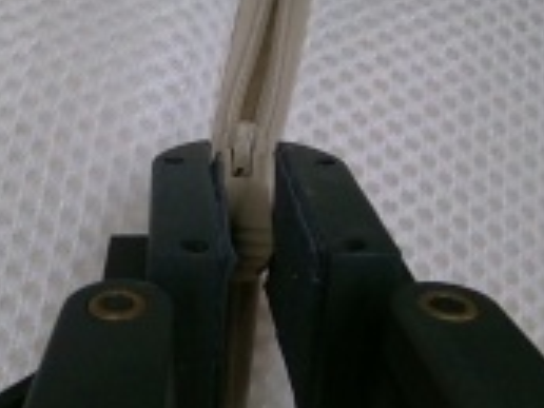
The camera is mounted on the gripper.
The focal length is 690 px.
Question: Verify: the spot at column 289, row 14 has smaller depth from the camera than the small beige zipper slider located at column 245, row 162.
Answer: No

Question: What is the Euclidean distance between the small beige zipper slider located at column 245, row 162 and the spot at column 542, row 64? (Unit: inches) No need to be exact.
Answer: Around 3in

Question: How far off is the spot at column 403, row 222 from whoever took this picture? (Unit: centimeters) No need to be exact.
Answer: Around 13cm

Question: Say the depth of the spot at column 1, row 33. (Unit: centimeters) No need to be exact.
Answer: Around 12cm

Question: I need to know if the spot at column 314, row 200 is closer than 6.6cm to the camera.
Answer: No

